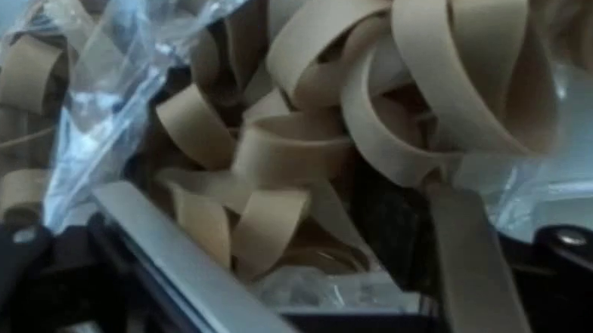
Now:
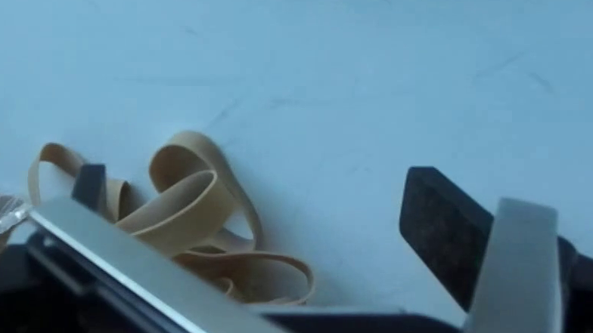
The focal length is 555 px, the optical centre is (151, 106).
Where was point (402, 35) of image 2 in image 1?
out of view
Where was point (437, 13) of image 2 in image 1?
out of view
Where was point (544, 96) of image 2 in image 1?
out of view
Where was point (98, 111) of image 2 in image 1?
out of view
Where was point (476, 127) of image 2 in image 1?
out of view
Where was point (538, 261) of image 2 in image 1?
on the gripper
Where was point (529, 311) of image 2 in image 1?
on the gripper
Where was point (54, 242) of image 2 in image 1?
on the gripper
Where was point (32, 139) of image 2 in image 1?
out of view
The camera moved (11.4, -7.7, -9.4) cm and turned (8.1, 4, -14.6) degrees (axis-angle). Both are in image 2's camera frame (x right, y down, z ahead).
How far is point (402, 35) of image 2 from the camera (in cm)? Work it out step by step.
Match in image 1: out of view, so can't triangulate
Depth by eye ~ 16.7 cm
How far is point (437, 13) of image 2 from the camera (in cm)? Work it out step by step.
Match in image 1: out of view, so can't triangulate
Depth by eye ~ 16.1 cm
